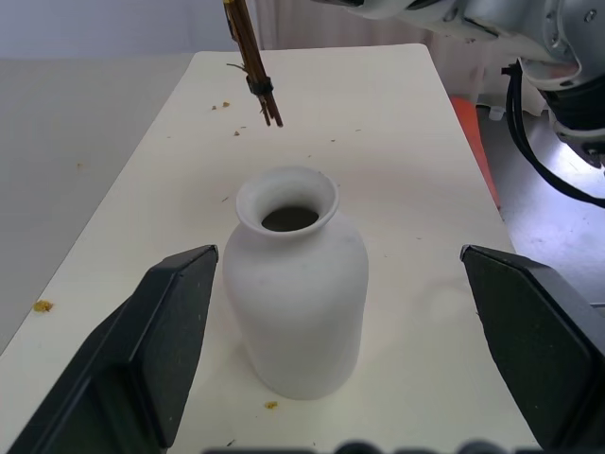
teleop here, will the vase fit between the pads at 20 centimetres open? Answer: Yep
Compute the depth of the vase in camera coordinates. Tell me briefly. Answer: I'd say 16.6 centimetres.
